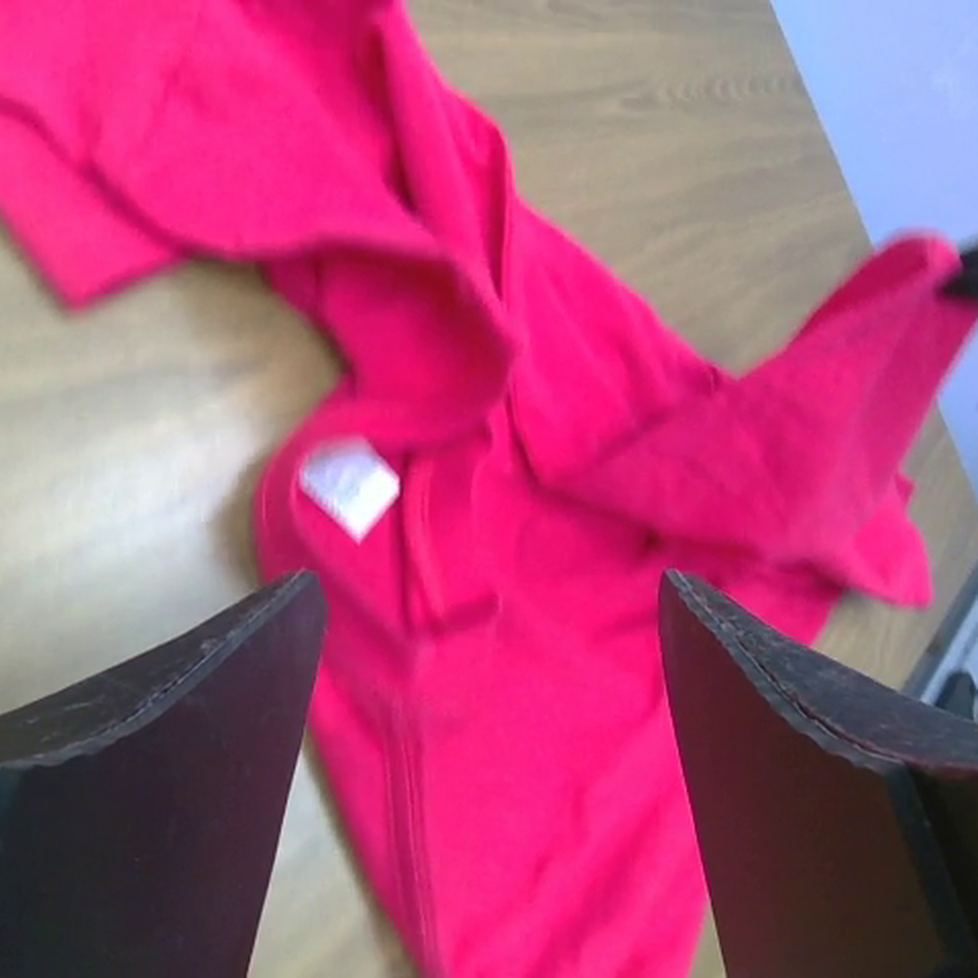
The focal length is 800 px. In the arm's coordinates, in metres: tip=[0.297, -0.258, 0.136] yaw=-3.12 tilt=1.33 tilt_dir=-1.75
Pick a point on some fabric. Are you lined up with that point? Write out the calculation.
Fabric: pixel (571, 453)
Spot straight below the gripper: (244, 670)
Gap right in the image ≈ 0.119 m
Gap up in the image ≈ 0.098 m
Image right, in the arm's axes = (cos(yaw), sin(yaw)) = (cos(-3.12), sin(-3.12)) = (-1.000, -0.022)
Image up, in the arm's axes = (-sin(yaw), cos(yaw)) = (0.022, -1.000)
Move = gap right * image right + gap up * image up = 0.119 * (-1.000, -0.022) + 0.098 * (0.022, -1.000) = (-0.117, -0.101) m
New position = tip + move = (0.297, -0.258) + (-0.117, -0.101) = (0.180, -0.359) m
Length of the move = sqrt((-0.117)^2 + (-0.101)^2) = 0.155 m
Lined up (within 0.02 m)? 0.155 >= 0.02, so no
